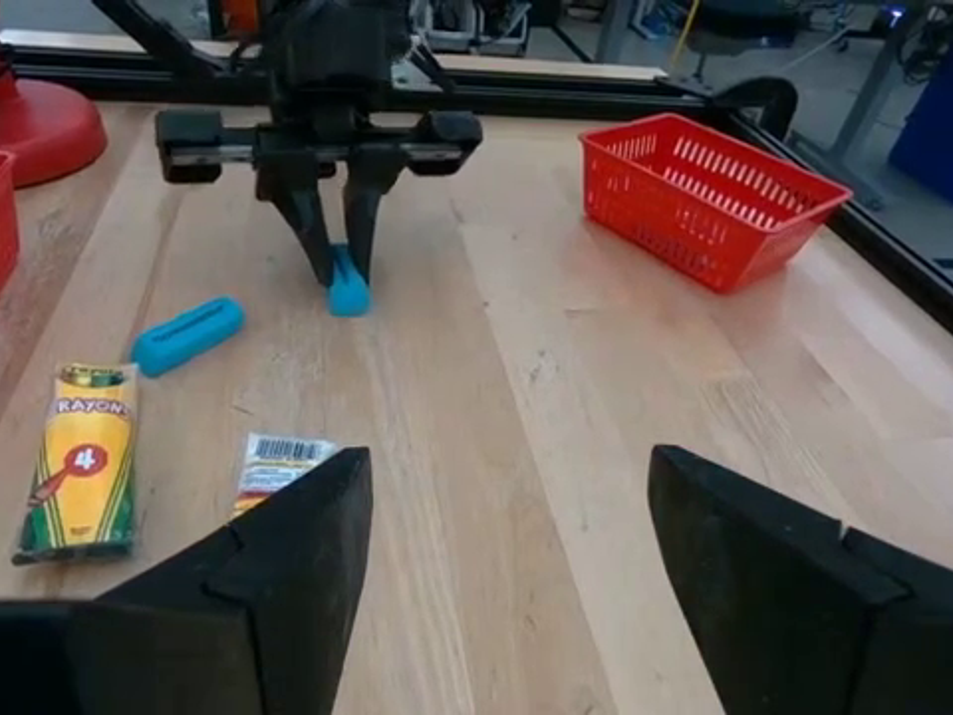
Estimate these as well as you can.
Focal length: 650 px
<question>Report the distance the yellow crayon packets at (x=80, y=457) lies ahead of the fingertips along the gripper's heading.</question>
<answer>Approximately 4.7 inches.</answer>
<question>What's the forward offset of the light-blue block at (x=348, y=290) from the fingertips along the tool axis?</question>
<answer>10.0 inches.</answer>
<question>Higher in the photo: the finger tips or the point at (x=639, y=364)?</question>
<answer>In the photo, the point at (x=639, y=364) appears higher than the finger tips.</answer>
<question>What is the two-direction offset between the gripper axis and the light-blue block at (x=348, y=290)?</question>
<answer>Move the gripper 2.6 inches left and 1.3 inches down.</answer>
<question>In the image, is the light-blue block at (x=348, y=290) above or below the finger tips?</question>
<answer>The light-blue block at (x=348, y=290) appears above the finger tips in the image.</answer>
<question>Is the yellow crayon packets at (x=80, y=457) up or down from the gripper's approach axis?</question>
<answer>It's down in the gripper's frame.</answer>
